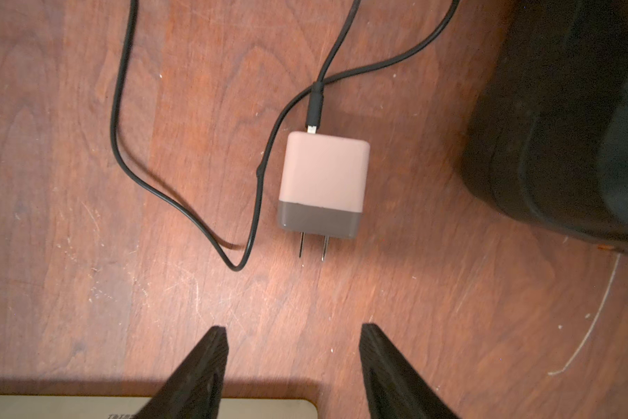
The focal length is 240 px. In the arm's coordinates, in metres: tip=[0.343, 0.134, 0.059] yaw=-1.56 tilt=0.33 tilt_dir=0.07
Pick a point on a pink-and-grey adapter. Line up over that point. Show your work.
Pink-and-grey adapter: at (321, 185)
Where the gripper would land: (299, 281)
Gap right in the image ~ 0.011 m
Gap up in the image ~ 0.057 m
Image right, in the arm's axes = (cos(yaw), sin(yaw)) = (cos(-1.56), sin(-1.56)) = (0.011, -1.000)
Image up, in the arm's axes = (-sin(yaw), cos(yaw)) = (1.000, 0.011)
Move = gap right * image right + gap up * image up = 0.011 * (0.011, -1.000) + 0.057 * (1.000, 0.011) = (0.057, -0.010) m
Target = tip + move = (0.343, 0.134) + (0.057, -0.010) = (0.400, 0.124) m
Length of the move = sqrt(0.057**2 + (-0.010)**2) = 0.058 m
Lined up before moving (within 0.02 m)? 0.058 >= 0.02, so no
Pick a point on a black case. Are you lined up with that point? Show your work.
Black case: at (559, 126)
Where the gripper would land: (299, 281)
Gap right in the image ~ 0.087 m
Gap up in the image ~ 0.078 m
Image right, in the arm's axes = (cos(yaw), sin(yaw)) = (cos(-1.56), sin(-1.56)) = (0.011, -1.000)
Image up, in the arm's axes = (-sin(yaw), cos(yaw)) = (1.000, 0.011)
Move = gap right * image right + gap up * image up = 0.087 * (0.011, -1.000) + 0.078 * (1.000, 0.011) = (0.079, -0.086) m
Target = tip + move = (0.343, 0.134) + (0.079, -0.086) = (0.422, 0.048) m
Length of the move = sqrt(0.079**2 + (-0.086)**2) = 0.117 m
Lined up (within 0.02 m)? 0.117 >= 0.02, so no
